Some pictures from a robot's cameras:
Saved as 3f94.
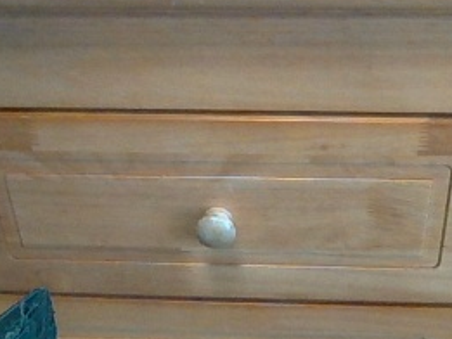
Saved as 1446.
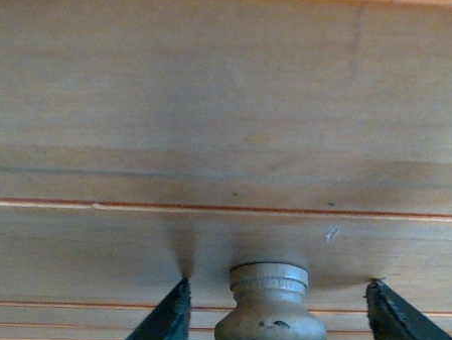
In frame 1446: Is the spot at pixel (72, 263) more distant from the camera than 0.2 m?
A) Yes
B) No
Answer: B)
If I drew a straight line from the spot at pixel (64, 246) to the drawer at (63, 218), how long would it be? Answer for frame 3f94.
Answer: 0.025 m
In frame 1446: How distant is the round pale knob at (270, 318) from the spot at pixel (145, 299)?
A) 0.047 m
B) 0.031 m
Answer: A)
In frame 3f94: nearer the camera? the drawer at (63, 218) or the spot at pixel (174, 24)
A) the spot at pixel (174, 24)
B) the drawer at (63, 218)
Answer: A)
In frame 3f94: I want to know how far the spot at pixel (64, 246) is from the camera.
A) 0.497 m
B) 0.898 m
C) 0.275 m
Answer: A)
